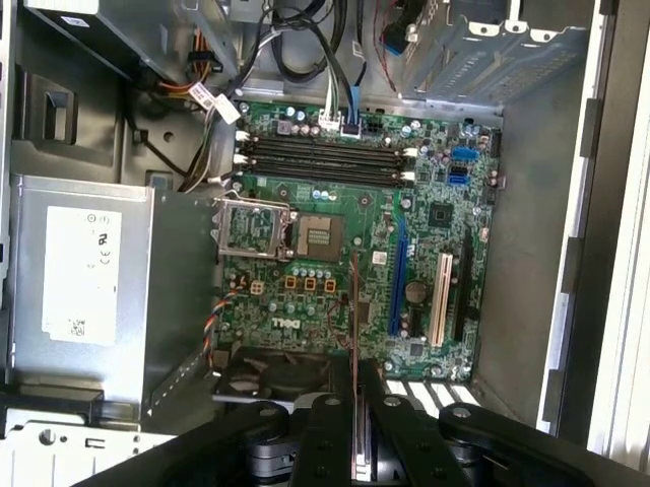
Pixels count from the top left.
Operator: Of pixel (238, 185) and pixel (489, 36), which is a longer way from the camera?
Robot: pixel (238, 185)
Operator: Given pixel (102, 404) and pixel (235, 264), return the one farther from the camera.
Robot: pixel (235, 264)
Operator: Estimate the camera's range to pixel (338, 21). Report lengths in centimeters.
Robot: approximately 32.1 cm
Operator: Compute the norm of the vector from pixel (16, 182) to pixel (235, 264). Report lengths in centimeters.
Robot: approximately 18.2 cm
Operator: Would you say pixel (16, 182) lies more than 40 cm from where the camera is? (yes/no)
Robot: no
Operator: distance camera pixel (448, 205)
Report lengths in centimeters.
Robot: approximately 37.1 cm
